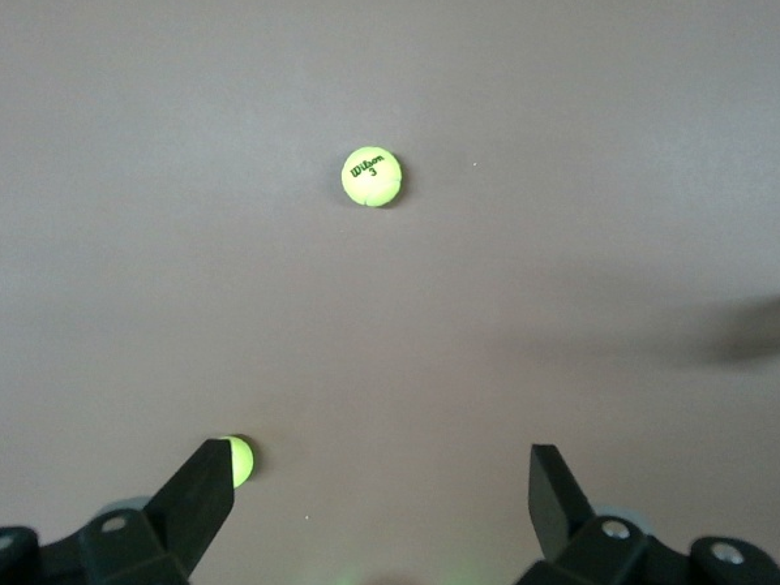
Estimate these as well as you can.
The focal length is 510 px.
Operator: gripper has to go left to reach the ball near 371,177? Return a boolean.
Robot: true
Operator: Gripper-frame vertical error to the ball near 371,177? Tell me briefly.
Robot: Moving 14.3 cm up aligns it.
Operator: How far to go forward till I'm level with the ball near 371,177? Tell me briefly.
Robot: 41.4 cm forward.
